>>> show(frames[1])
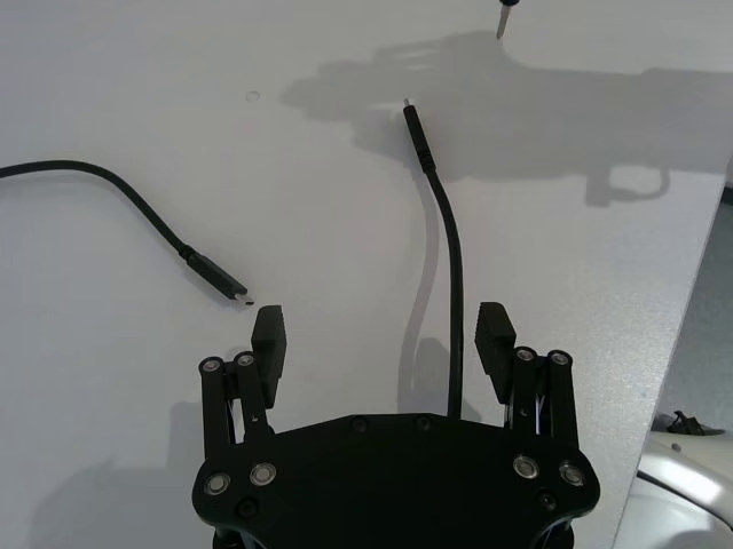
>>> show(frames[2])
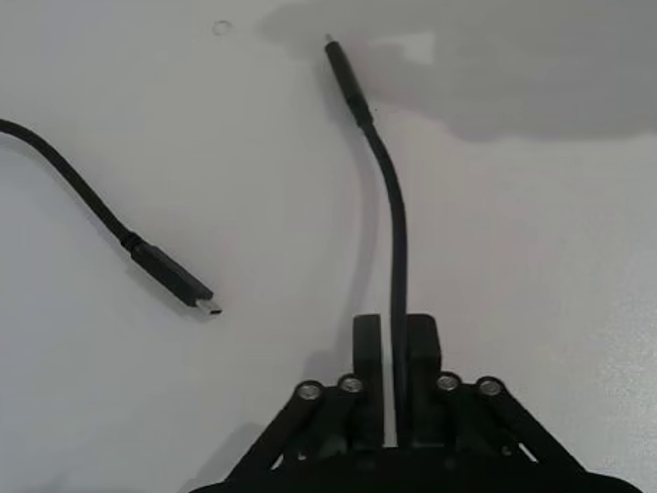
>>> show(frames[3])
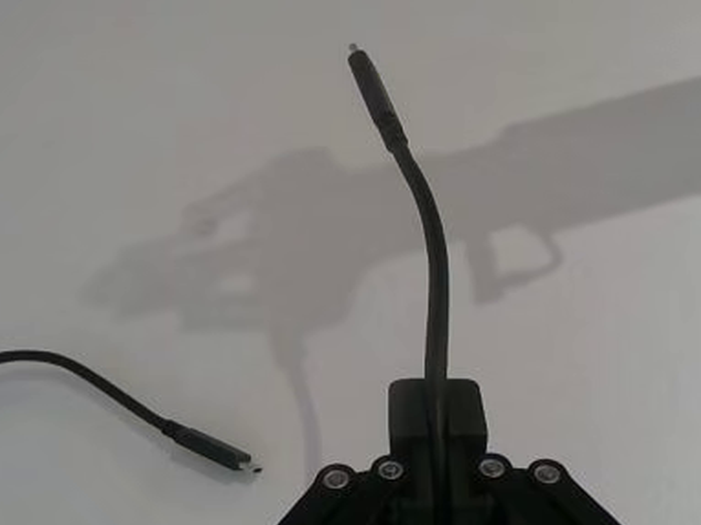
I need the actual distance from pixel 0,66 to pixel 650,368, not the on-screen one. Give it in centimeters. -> approx 39.6 centimetres
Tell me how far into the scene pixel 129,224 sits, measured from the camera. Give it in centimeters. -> Approximately 34.9 centimetres.
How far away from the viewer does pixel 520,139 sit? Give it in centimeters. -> Estimated at 35.7 centimetres.
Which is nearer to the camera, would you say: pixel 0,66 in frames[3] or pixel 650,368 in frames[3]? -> Pixel 650,368 in frames[3] is closest.
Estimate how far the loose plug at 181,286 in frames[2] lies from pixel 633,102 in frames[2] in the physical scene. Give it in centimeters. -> I get 18.2 centimetres.
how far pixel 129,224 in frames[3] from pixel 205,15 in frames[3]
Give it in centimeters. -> roughly 17.6 centimetres
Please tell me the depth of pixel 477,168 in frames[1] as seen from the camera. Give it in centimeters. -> It's 22.9 centimetres away.
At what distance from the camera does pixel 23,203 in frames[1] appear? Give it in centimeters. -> Depth: 21.0 centimetres.
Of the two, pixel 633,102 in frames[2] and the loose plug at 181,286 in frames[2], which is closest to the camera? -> Closer: the loose plug at 181,286 in frames[2]
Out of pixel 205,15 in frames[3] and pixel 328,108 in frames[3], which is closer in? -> Pixel 328,108 in frames[3] is closer.
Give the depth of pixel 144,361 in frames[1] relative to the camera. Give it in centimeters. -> Pixel 144,361 in frames[1] sits about 18.2 centimetres away.
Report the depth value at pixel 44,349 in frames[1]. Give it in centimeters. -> It's about 18.2 centimetres away.
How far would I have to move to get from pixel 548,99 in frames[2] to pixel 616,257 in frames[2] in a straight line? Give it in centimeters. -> It comes to 6.9 centimetres.
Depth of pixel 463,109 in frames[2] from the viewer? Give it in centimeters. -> The depth is 21.7 centimetres.
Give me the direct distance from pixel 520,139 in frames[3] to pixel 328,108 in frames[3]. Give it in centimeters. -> roughly 10.4 centimetres
